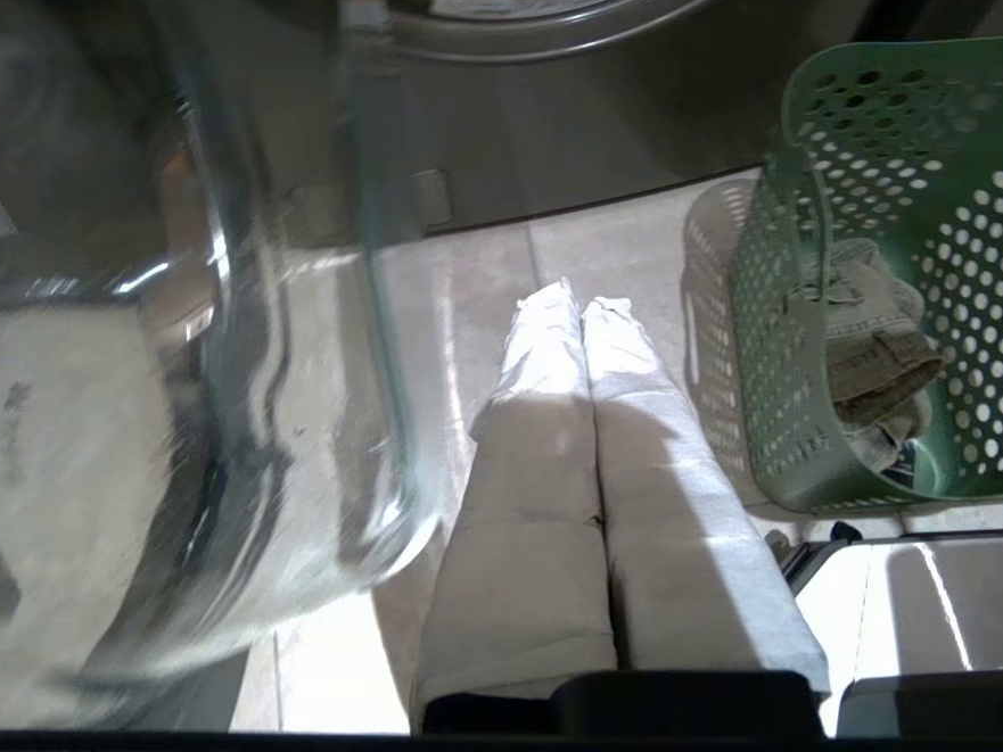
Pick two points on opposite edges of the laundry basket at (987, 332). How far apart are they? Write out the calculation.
Physical span: about 40.8 cm
Opposite edges: (975, 39), (994, 499)
Span in the image = sqrt((994 - 975)^2 + (499 - 39)^2) = 460 px
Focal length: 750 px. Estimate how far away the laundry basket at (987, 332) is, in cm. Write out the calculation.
Depth = focal length * physical span / span in the image = 750 * 40.8 / 460 = 66.5 cm
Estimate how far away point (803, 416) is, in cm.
56.7
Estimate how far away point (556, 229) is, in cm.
88.5
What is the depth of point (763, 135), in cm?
84.8
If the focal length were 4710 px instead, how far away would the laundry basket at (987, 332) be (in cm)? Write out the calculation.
Depth = focal length * physical span / span in the image = 4710 * 40.8 / 460 = 417.8 cm
